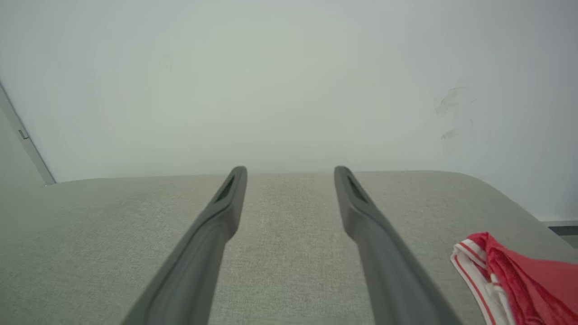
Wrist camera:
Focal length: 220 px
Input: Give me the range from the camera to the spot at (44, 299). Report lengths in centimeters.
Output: 24.1cm.
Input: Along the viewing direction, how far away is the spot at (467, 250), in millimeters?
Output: 238mm.
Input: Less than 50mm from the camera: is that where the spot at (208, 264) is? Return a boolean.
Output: False
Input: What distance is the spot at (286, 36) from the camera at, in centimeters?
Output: 54.6cm.
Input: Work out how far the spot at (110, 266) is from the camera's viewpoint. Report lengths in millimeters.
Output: 280mm.
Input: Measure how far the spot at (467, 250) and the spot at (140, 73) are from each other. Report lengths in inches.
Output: 31.9in.
